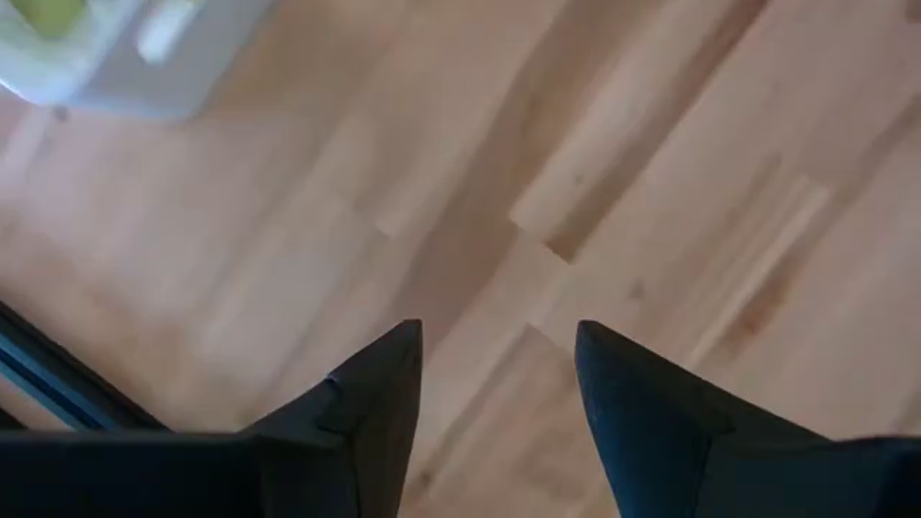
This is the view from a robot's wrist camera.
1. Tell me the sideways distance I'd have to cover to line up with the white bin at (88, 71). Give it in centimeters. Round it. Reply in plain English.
Laterally, the white bin at (88, 71) lies away from the gripper tips by 16cm to the left.
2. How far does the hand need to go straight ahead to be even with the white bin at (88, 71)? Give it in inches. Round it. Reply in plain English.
Looking down the gripper's axis, the fingertips are behind the white bin at (88, 71) by 4in.
